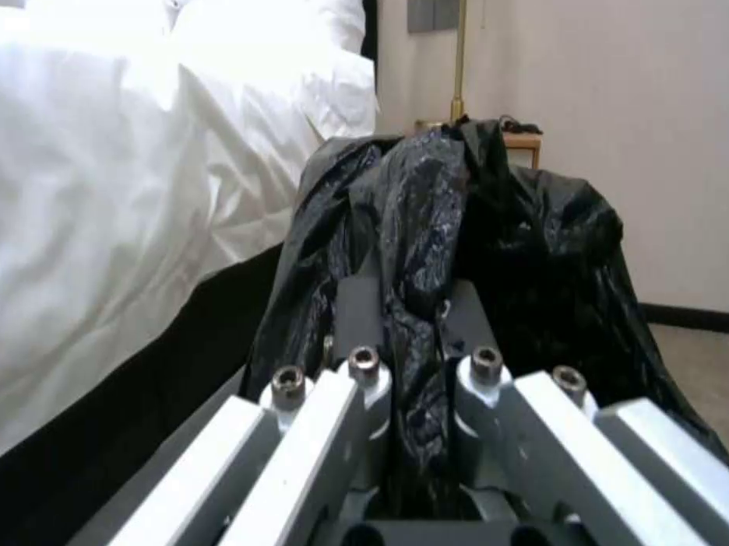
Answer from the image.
* **camera range to the spot at pixel (104, 276):** 31.4 cm
* **viewer distance to the spot at pixel (573, 47):** 109.4 cm
* **range the spot at pixel (500, 106) to the spot at pixel (89, 422):** 119.8 cm
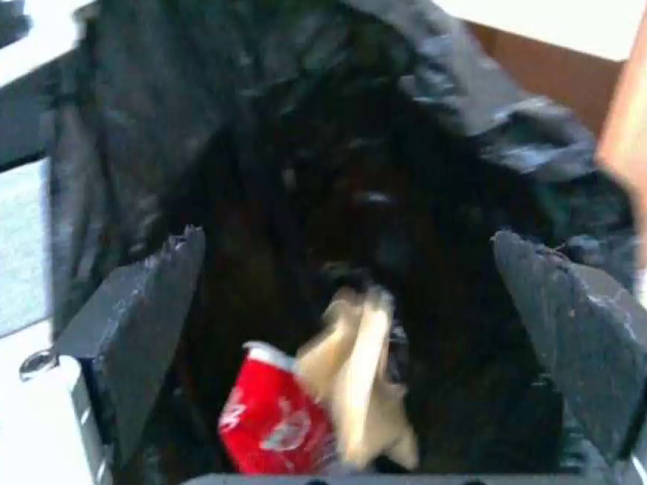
* **camera range to the spot at pixel (8, 292):** 53.8 cm
* **viewer distance to the spot at pixel (31, 250):** 53.1 cm
* **range the spot at pixel (8, 292) to the spot at pixel (33, 172):** 15.1 cm
